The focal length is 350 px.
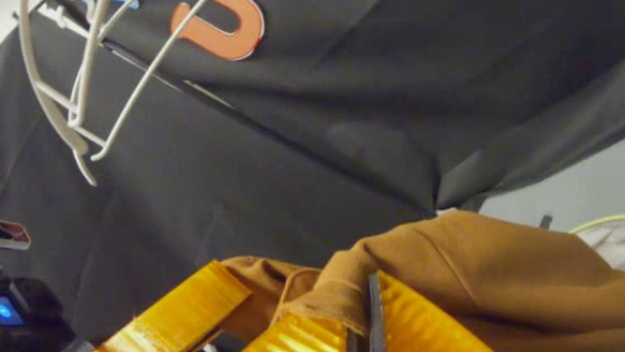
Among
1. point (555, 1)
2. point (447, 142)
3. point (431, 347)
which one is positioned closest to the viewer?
point (431, 347)

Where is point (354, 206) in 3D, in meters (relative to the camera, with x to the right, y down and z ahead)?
(0.142, 0.121, 1.172)

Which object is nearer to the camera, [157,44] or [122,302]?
[157,44]

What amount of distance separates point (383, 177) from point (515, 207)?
52.7 cm

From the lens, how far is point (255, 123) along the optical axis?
99.0 centimetres

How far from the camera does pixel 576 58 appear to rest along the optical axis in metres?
0.64

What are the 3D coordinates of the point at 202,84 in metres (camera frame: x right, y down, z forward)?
(-0.339, -0.301, 0.964)

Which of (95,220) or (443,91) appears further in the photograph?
(95,220)

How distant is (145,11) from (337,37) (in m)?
0.57

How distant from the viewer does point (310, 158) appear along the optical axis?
1043 mm

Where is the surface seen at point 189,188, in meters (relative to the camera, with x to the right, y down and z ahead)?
(-0.393, 0.051, 1.048)

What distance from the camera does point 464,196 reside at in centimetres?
122.3

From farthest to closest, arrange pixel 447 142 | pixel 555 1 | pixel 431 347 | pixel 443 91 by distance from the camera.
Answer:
pixel 447 142, pixel 443 91, pixel 555 1, pixel 431 347

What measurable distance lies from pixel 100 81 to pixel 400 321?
101.5 cm

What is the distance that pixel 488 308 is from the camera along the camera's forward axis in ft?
0.49

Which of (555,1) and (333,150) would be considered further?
(333,150)

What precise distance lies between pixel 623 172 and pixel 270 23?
1.08 metres

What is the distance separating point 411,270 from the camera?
0.528ft

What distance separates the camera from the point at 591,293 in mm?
144

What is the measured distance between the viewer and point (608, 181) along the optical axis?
72.4 cm

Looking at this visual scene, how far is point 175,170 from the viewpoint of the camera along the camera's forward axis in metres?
1.01

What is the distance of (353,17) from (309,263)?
0.98 m

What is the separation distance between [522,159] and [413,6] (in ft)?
2.30
